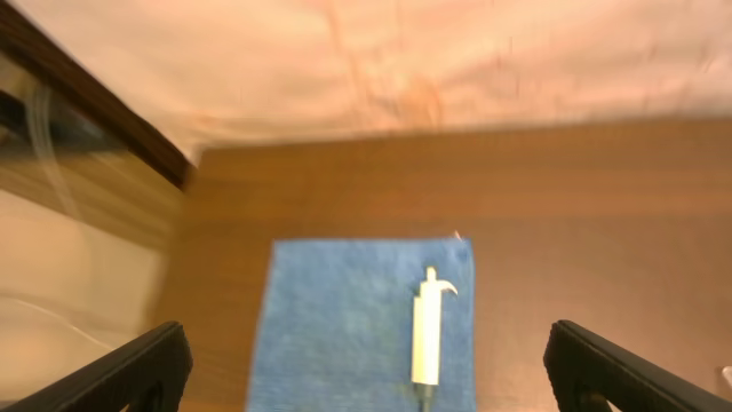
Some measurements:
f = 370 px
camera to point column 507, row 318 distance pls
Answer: Around 45.9 cm.
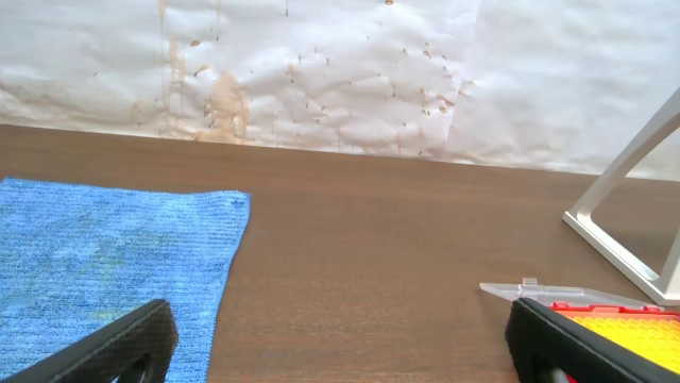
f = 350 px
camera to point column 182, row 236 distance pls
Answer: Around 36.9 cm.
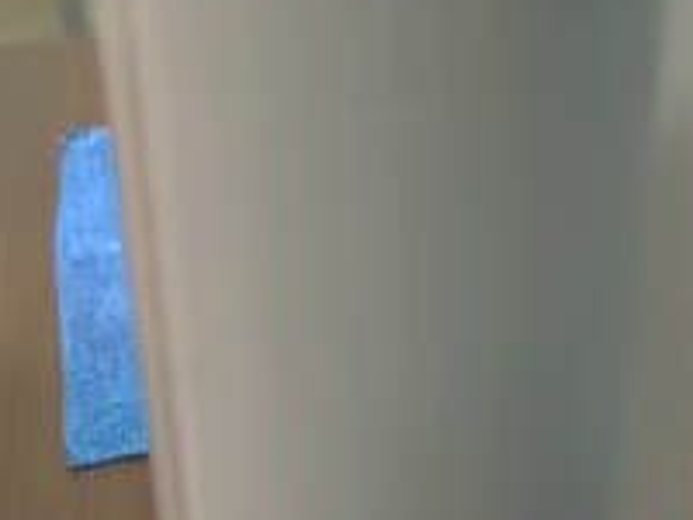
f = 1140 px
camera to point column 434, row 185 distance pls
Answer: Around 4.8 cm.
